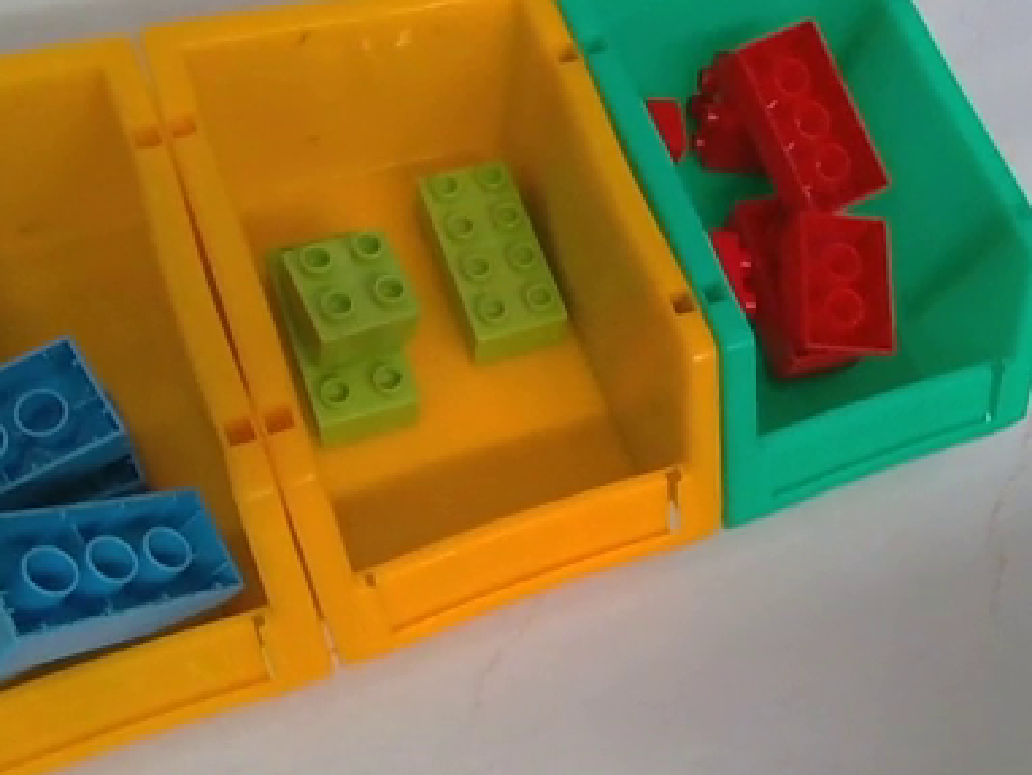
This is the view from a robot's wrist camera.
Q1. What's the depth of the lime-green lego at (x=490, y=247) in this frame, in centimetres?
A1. Approximately 35.3 centimetres.

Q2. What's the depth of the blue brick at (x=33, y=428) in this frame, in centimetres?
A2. Approximately 28.0 centimetres.

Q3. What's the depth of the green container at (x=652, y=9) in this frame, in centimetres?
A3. Approximately 35.4 centimetres.

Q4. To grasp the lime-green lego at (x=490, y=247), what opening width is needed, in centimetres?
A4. Approximately 3.1 centimetres.

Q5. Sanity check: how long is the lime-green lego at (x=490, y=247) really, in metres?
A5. Approximately 0.067 metres.

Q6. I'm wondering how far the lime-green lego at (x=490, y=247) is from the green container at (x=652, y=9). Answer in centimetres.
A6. Approximately 9.6 centimetres.

